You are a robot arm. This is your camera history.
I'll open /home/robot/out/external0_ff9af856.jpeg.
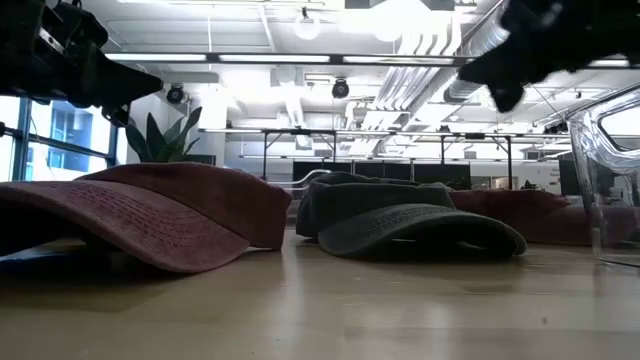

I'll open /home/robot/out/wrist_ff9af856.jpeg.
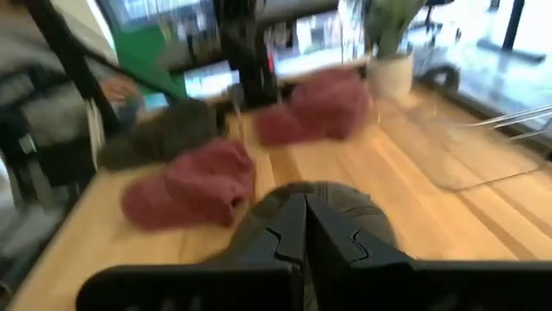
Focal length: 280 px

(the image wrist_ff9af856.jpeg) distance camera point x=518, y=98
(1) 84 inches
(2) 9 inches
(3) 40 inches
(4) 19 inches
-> (4)
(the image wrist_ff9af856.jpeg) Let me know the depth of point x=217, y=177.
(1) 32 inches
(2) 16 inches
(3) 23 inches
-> (2)
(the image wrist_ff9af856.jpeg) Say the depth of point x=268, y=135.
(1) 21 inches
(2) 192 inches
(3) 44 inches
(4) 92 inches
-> (1)
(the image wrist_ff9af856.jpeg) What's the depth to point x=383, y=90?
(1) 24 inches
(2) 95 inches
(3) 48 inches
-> (1)
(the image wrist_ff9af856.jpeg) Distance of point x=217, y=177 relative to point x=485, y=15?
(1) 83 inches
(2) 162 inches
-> (2)
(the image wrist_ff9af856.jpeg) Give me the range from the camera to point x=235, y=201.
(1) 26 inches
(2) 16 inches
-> (2)
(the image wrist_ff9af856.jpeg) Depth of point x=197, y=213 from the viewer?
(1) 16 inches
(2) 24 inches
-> (1)
